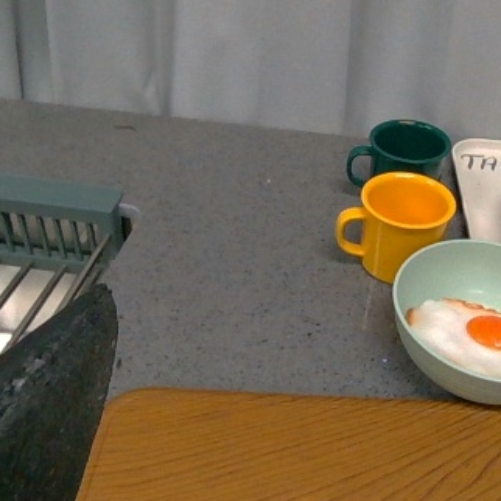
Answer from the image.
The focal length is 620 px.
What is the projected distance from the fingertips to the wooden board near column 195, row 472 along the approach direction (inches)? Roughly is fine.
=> 6 in
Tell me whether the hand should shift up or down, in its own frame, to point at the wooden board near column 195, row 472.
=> down
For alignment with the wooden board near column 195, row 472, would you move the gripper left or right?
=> left
